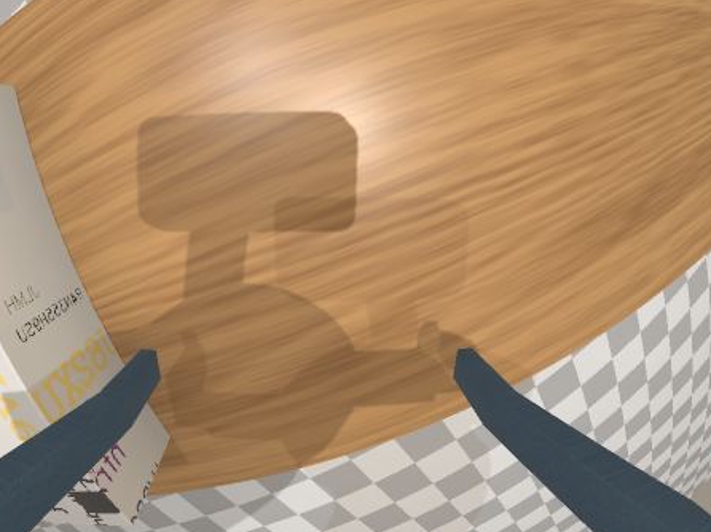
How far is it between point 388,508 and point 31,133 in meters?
0.220

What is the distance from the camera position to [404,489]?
161 mm

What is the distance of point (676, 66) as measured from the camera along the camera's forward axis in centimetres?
11.7

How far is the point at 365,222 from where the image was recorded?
11.9 cm

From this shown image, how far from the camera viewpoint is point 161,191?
0.354ft

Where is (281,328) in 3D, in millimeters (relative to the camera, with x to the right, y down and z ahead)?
(-24, 21, 126)

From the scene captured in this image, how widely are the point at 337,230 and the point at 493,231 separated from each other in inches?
2.09

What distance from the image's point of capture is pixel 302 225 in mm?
117

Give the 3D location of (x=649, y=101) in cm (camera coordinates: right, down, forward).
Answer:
(12.7, -6.3, 12.0)

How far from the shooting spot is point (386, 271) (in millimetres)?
125

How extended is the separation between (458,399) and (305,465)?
2.67 inches

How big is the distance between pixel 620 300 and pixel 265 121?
0.530 ft

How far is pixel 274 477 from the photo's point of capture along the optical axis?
0.149 metres

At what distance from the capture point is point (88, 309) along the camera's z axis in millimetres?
112

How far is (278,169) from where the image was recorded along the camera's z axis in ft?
0.364

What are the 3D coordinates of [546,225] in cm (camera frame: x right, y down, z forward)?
(6.9, -1.3, 12.8)
